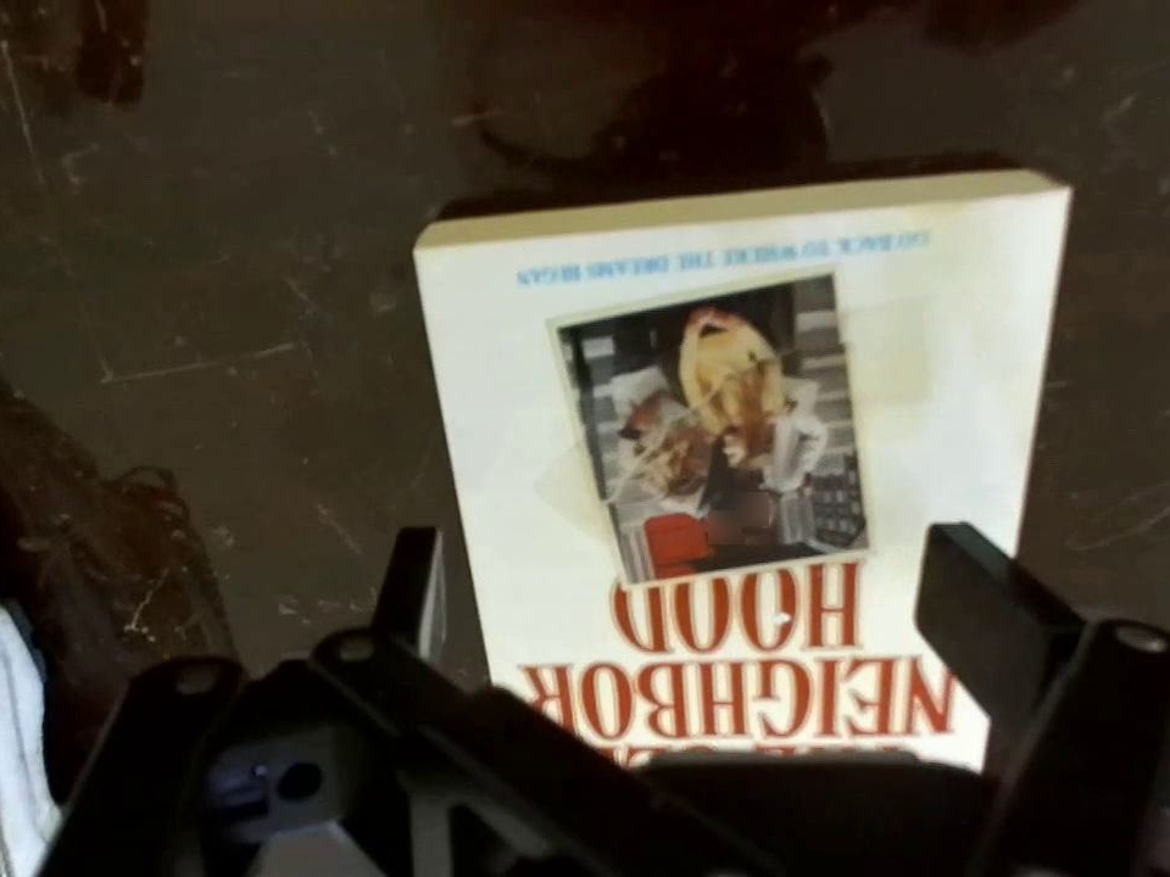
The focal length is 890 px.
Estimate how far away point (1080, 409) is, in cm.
17.2
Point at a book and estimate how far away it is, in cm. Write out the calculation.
Pixel: (737, 367)
Edges: (461, 512), (1027, 465)
Apparent size = sqrt((1027 - 461)^2 + (512 - 465)^2) = 568 px
True size: about 10.4 cm
Depth = focal length * true size / apparent size = 890 * 10.4 / 568 = 16.3 cm
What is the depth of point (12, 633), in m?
0.224
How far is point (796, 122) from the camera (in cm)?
15.4
